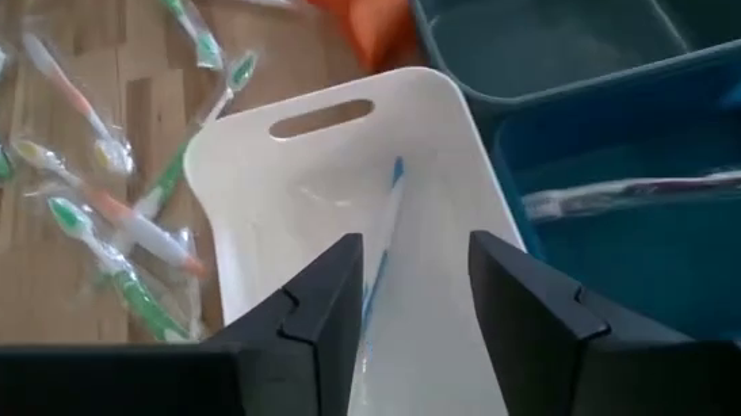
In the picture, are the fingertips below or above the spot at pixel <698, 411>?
above
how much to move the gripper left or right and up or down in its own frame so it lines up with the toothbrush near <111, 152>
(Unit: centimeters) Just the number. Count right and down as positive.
[-19.0, 3.4]
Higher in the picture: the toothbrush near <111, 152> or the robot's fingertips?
the toothbrush near <111, 152>
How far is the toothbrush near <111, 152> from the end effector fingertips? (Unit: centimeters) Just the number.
26.5
